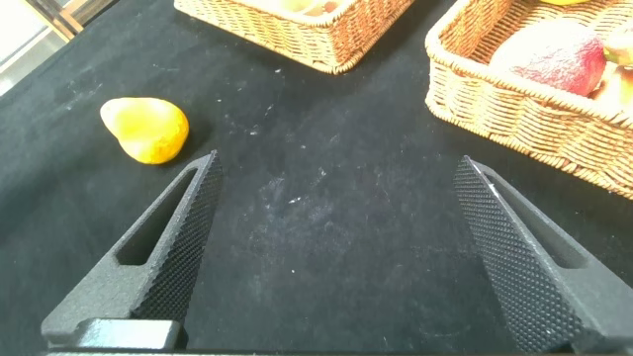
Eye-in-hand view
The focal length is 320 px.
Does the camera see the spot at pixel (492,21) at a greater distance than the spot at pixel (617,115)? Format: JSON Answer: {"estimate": true}
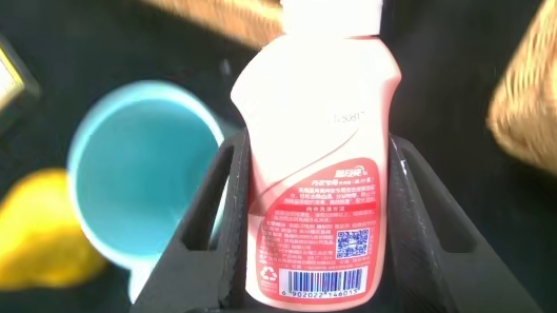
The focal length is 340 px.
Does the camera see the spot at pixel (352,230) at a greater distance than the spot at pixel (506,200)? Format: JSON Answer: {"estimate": false}
